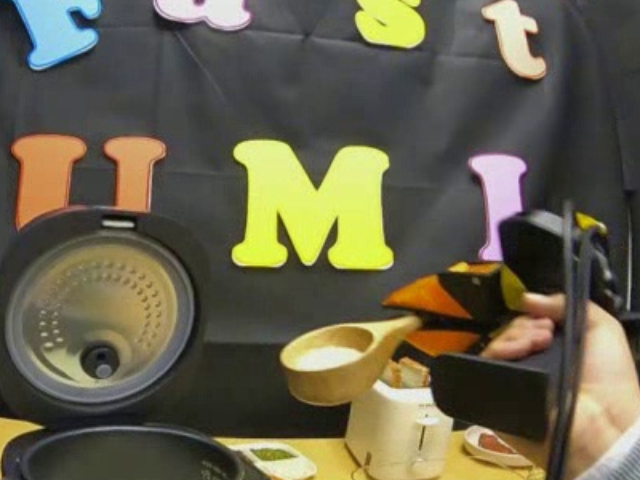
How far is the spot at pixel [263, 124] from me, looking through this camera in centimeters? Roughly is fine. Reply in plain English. 104 centimetres from the camera.
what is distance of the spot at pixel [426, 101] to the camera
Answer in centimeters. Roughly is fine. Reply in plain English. I'd estimate 114 centimetres.
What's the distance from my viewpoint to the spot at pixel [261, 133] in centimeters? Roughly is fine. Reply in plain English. Depth: 104 centimetres.
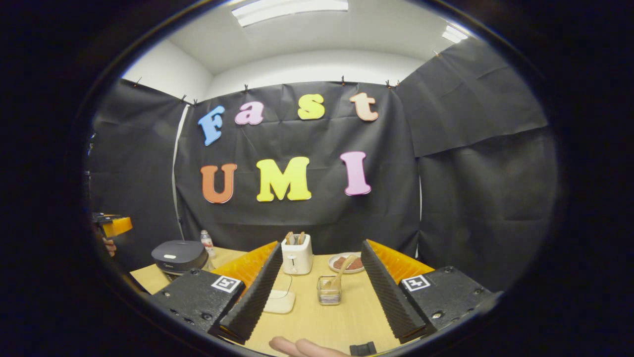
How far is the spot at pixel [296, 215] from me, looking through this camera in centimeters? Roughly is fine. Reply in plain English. 96 centimetres from the camera.
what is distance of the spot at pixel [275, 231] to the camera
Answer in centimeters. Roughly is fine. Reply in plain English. I'd estimate 95 centimetres.
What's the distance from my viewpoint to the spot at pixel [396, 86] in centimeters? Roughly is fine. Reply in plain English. Depth: 103 centimetres.
